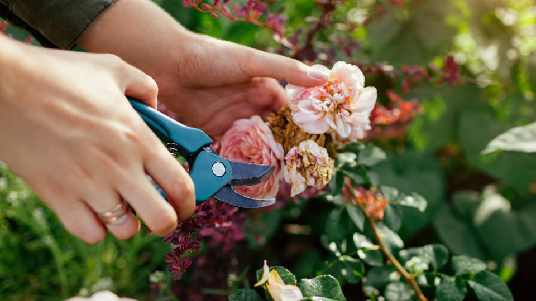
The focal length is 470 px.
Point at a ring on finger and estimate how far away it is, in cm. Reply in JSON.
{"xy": [115, 214], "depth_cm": 30.0}
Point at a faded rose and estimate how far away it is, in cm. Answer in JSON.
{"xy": [334, 103], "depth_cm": 36.4}
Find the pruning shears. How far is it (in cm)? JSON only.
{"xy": [205, 161], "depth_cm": 35.7}
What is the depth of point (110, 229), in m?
0.307
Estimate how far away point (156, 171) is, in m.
0.301
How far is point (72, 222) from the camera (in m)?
0.295
